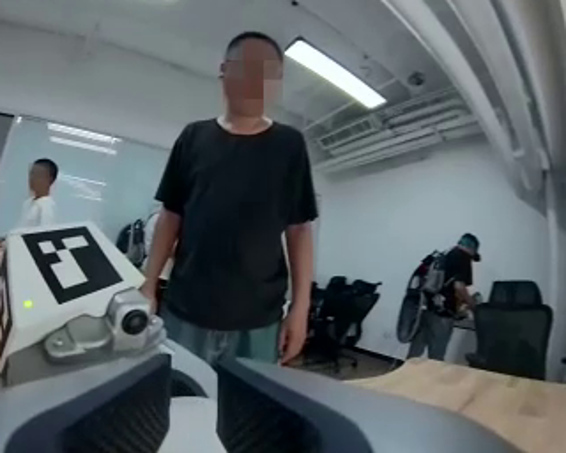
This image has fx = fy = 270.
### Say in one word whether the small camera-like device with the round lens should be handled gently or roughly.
Gently

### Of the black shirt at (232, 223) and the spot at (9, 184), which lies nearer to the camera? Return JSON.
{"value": "black shirt at (232, 223)"}

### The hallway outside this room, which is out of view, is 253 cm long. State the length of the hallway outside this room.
The hallway outside this room is 253 cm long.

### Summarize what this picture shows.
A person stands facing the camera in an office-like room with other people, chairs and a wooden tabletop, while dark gripper jaws show at the bottom.

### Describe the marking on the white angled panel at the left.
It has a black square with a blocky white pattern inside, like a printed fiducial tag.

